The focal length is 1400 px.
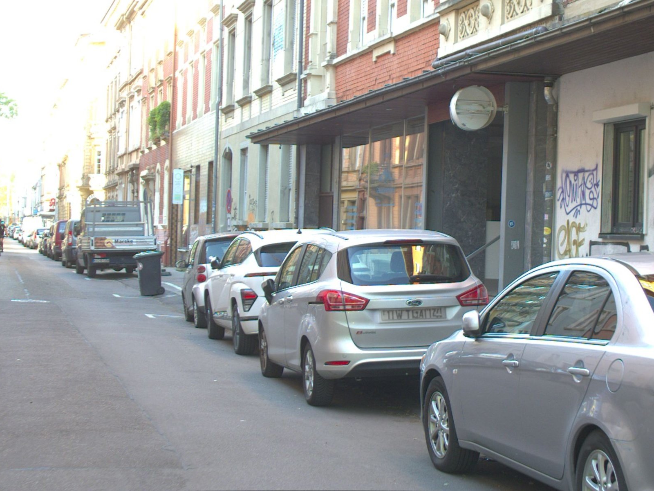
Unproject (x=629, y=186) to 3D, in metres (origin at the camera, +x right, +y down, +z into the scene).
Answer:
(3.43, -0.66, 15.94)

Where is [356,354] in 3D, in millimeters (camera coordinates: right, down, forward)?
(254, 937, 12199)

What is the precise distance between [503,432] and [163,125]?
52872 mm

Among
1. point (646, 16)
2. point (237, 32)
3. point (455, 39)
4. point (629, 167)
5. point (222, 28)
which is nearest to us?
point (646, 16)

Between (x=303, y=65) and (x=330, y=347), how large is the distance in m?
22.3

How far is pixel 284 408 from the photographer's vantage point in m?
12.6

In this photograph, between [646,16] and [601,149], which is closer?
[646,16]

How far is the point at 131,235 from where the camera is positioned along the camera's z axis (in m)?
43.7

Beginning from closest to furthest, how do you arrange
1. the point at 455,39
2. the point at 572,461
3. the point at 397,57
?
the point at 572,461
the point at 455,39
the point at 397,57

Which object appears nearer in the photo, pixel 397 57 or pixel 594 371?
pixel 594 371

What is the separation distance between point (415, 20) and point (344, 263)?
12.4 metres

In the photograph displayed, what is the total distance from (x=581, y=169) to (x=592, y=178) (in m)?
0.32

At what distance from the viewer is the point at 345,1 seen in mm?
28903

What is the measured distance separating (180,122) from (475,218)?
3647cm

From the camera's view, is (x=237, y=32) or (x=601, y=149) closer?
(x=601, y=149)

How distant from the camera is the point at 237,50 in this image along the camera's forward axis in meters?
43.2

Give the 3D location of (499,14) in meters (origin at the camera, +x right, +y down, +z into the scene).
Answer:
(2.39, -3.17, 19.44)

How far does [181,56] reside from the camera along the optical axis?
5708 cm

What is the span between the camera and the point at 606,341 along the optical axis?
24.8 ft

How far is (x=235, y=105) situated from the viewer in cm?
4332

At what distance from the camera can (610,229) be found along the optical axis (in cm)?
1609

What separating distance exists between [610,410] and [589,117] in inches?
407

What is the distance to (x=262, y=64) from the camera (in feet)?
130
